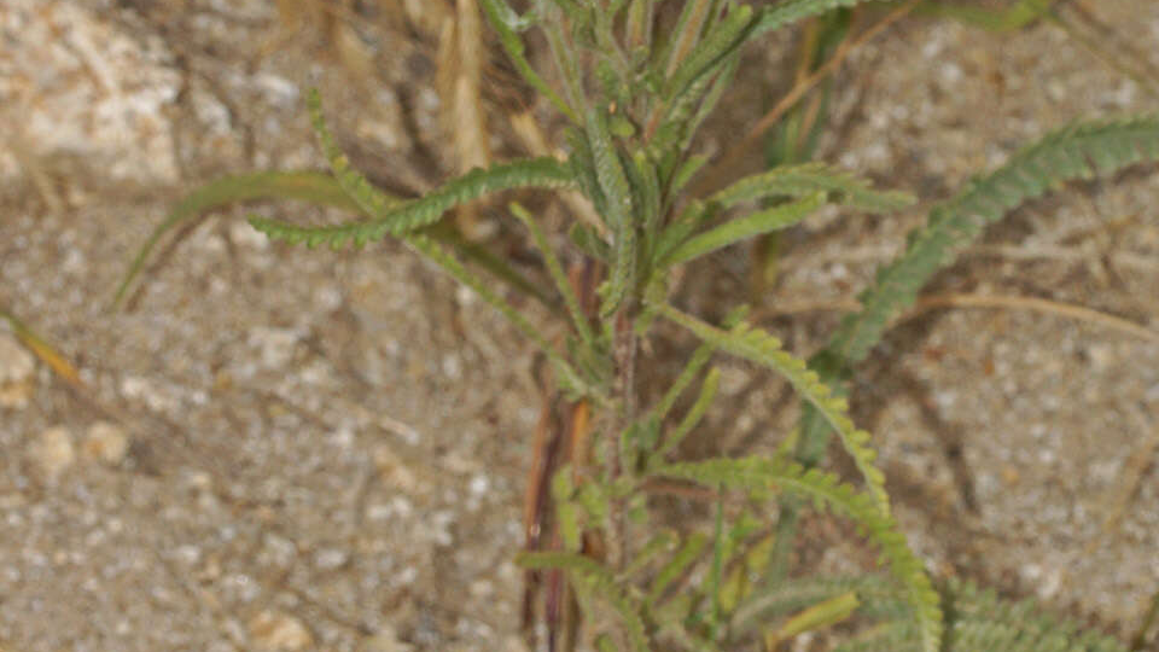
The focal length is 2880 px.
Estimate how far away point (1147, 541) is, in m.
0.629
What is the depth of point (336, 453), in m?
0.620
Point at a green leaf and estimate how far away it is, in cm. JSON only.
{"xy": [423, 207], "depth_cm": 44.9}
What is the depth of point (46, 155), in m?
0.635
